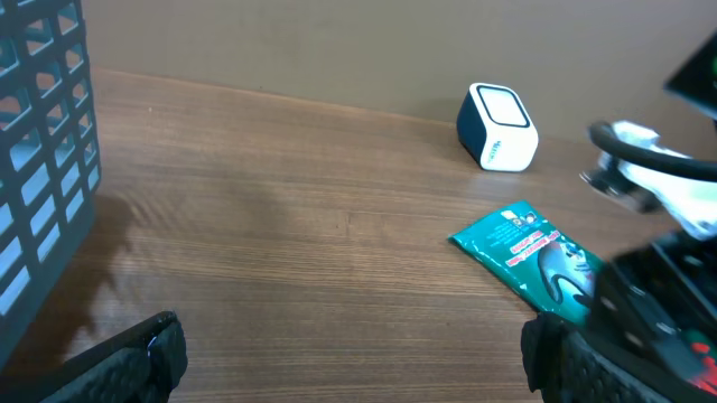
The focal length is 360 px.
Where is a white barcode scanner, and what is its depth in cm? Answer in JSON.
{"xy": [496, 129], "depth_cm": 50.5}
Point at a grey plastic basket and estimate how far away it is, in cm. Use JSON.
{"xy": [50, 171], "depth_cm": 23.0}
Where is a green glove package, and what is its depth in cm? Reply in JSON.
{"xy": [539, 262], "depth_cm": 36.6}
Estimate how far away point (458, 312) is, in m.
0.312
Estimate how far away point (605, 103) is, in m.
0.660
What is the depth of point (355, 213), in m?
0.393
